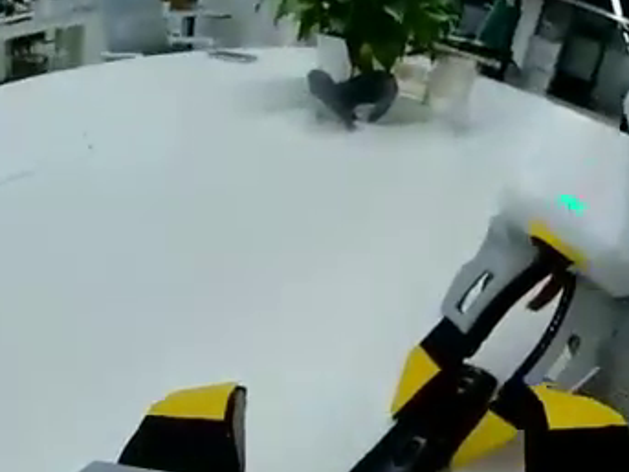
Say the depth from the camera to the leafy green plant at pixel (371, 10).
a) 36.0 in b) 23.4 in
b
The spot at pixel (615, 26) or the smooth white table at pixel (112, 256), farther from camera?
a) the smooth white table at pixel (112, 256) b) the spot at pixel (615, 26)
b
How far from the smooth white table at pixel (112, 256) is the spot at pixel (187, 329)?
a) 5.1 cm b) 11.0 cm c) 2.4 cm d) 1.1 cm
b
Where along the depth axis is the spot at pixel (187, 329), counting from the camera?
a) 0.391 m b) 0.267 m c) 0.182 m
b
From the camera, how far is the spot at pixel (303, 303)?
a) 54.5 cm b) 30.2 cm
b
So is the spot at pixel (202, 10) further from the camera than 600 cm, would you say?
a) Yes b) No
b
